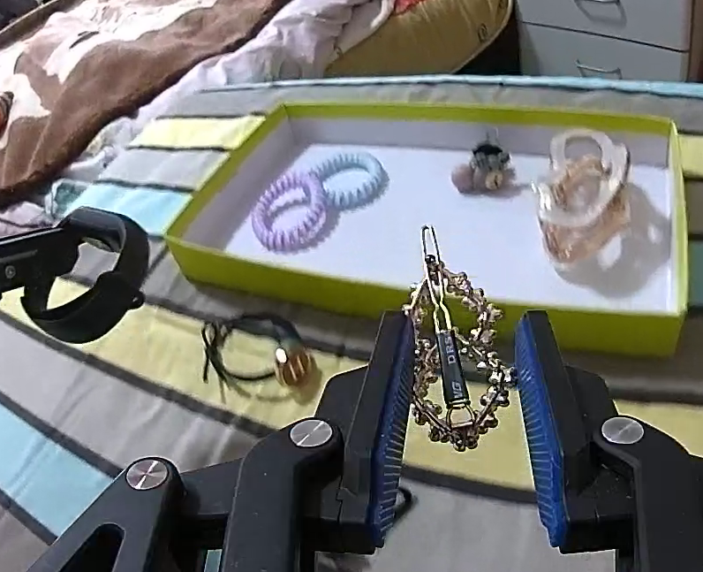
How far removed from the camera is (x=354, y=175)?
35.4 centimetres

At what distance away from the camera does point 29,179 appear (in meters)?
0.605

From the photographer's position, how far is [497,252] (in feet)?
0.912

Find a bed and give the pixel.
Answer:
(111, 24)

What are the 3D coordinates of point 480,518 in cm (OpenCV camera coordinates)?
(4.5, 9.1, 19.2)

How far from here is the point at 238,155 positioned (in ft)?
1.174

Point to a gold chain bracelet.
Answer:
[460,351]

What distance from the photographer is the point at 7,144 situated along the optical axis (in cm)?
71.0

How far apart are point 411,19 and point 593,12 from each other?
1.174 ft

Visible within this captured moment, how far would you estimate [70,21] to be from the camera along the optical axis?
3.889 feet

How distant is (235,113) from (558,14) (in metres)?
0.786

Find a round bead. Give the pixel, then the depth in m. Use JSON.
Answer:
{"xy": [298, 365], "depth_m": 0.253}

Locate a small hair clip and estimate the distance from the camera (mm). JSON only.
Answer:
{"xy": [487, 170], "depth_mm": 301}

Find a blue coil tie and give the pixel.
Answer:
[354,179]

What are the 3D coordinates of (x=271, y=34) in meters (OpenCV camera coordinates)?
(-0.127, -0.352, 0.720)

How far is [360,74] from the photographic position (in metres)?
0.865

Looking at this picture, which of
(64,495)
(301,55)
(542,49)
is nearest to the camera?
(64,495)

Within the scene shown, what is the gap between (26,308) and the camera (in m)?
0.191

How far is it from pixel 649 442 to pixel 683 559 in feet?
0.077

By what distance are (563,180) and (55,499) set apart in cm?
31.2

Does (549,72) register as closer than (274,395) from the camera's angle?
No

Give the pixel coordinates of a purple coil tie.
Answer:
(297, 209)

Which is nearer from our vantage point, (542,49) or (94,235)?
(94,235)
